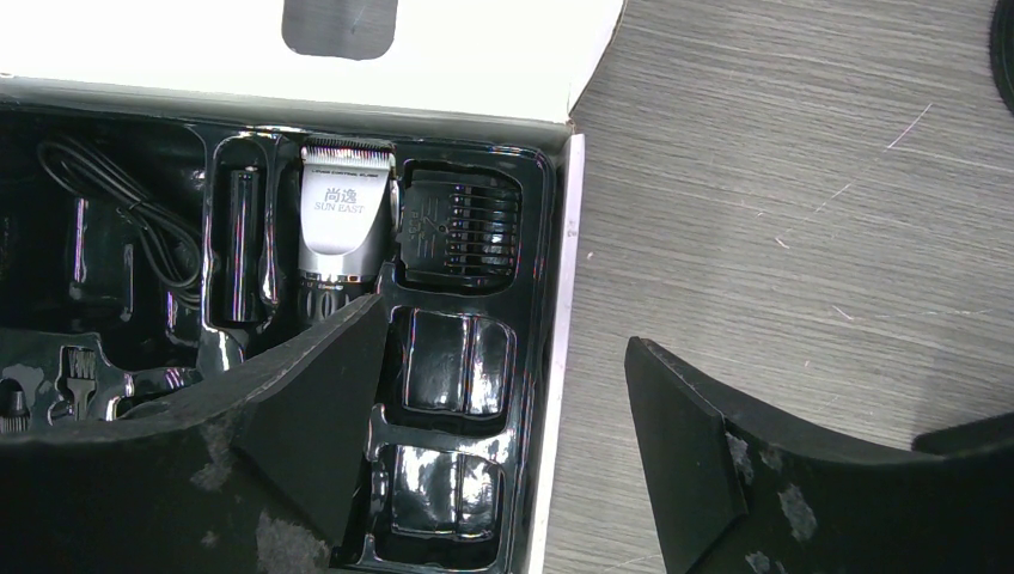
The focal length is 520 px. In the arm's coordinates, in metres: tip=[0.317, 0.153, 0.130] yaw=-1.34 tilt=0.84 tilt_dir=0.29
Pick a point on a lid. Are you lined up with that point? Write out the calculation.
Lid: pixel (483, 59)
Spot straight below the gripper: (511, 323)
Offset right in the picture ≈ -0.010 m
Offset up in the picture ≈ 0.101 m
Picture right, in the arm's axes = (cos(yaw), sin(yaw)) = (cos(-1.34), sin(-1.34)) = (0.229, -0.973)
Picture up, in the arm's axes = (-sin(yaw), cos(yaw)) = (0.973, 0.229)
Move = offset right × picture right + offset up × picture up = -0.010 × (0.229, -0.973) + 0.101 × (0.973, 0.229) = (0.096, 0.033) m
Goal = tip + move = (0.317, 0.153) + (0.096, 0.033) = (0.413, 0.186) m
Length of the move = √(0.096² + 0.033²) = 0.102 m
Lined up (within 0.02 m)? 0.102 ≥ 0.02, so no
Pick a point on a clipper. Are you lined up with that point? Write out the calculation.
Clipper: pixel (349, 196)
Spot straight below the gripper: (511, 323)
Offset right in the picture ≈ -0.070 m
Offset up in the picture ≈ 0.052 m
Picture right, in the arm's axes = (cos(yaw), sin(yaw)) = (cos(-1.34), sin(-1.34)) = (0.229, -0.973)
Picture up, in the arm's axes = (-sin(yaw), cos(yaw)) = (0.973, 0.229)
Move = offset right × picture right + offset up × picture up = -0.070 × (0.229, -0.973) + 0.052 × (0.973, 0.229) = (0.035, 0.080) m
Goal = tip + move = (0.317, 0.153) + (0.035, 0.080) = (0.352, 0.233) m
Length of the move = √(0.035² + 0.080²) = 0.087 m
Lined up (within 0.02 m)? 0.087 ≥ 0.02, so no
